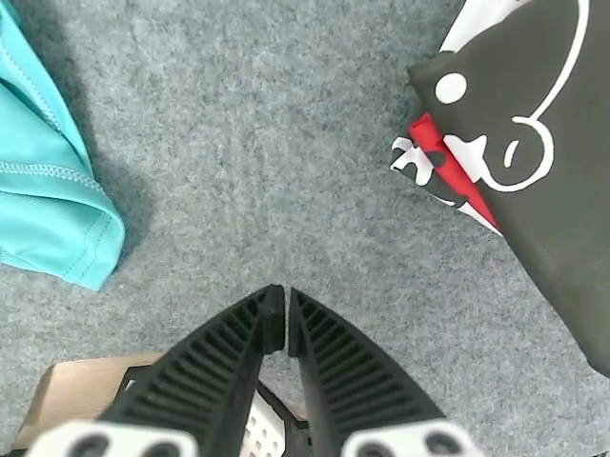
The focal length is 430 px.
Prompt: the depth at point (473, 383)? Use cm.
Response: 26.4 centimeters

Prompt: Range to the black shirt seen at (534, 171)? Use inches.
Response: 6.4 inches

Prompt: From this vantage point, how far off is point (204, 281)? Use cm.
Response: 24.0 centimeters

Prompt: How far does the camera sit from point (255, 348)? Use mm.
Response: 113 millimeters

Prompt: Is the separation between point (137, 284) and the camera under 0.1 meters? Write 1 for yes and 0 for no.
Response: 0

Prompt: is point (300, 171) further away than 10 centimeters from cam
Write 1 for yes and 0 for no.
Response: 1

